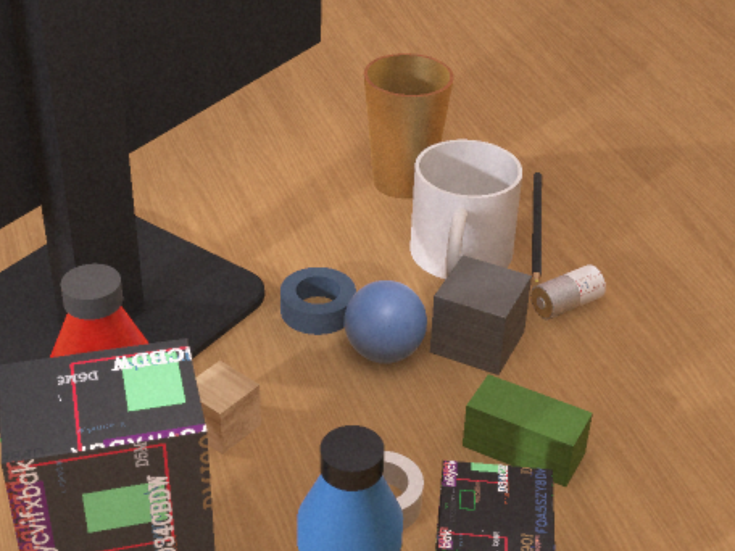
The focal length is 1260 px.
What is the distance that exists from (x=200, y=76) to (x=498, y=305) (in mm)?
264

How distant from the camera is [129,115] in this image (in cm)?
83.9

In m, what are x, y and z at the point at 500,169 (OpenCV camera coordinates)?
(0.102, -0.081, 0.960)

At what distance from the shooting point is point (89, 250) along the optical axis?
0.817 metres

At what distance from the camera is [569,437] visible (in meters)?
0.766

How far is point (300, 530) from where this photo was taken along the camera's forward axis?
60.6 centimetres

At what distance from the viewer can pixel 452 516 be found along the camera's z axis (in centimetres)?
67.0

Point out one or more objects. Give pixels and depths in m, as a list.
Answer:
- battery (568, 292): 0.902 m
- box (492, 550): 0.652 m

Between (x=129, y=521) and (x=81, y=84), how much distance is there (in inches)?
10.90

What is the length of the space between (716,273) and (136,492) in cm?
53.3

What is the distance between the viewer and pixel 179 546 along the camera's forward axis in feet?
2.076

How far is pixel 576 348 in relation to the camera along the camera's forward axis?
887 mm

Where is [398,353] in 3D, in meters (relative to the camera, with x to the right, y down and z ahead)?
(0.021, 0.052, 0.844)

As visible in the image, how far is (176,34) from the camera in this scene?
847 millimetres
